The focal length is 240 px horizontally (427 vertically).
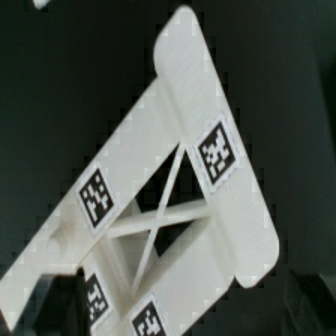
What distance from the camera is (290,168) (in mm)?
252

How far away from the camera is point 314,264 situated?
259mm

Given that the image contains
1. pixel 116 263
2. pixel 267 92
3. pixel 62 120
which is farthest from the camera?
pixel 62 120

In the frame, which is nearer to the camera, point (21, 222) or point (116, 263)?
point (116, 263)

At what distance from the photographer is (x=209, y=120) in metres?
0.172

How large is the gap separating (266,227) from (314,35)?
135 mm

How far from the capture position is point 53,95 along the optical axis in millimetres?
284

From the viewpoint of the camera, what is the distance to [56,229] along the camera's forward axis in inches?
7.06

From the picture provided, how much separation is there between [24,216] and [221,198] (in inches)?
10.41

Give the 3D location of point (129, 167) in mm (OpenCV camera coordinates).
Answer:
(-30, 1, 175)

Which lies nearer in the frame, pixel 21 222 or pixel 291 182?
pixel 291 182

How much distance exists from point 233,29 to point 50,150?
22.9cm

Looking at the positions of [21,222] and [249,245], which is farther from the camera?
[21,222]

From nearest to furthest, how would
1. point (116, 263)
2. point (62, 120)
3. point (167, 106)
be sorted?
point (167, 106), point (116, 263), point (62, 120)

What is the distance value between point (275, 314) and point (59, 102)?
0.945 feet

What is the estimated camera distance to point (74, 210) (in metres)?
0.185

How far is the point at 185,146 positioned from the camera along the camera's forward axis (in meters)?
0.177

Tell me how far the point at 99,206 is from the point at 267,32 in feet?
0.616

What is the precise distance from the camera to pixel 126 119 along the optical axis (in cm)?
17.3

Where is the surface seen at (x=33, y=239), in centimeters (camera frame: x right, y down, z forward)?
(-10.9, 3.3, 19.0)

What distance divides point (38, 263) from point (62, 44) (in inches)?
5.89

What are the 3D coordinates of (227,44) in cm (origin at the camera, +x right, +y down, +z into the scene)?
(5.9, -7.1, 24.7)

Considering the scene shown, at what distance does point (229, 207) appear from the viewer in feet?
0.578
